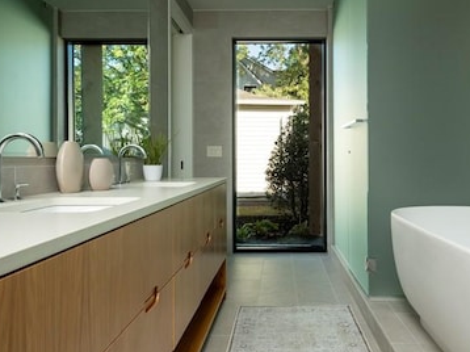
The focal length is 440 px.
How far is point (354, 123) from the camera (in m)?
2.996
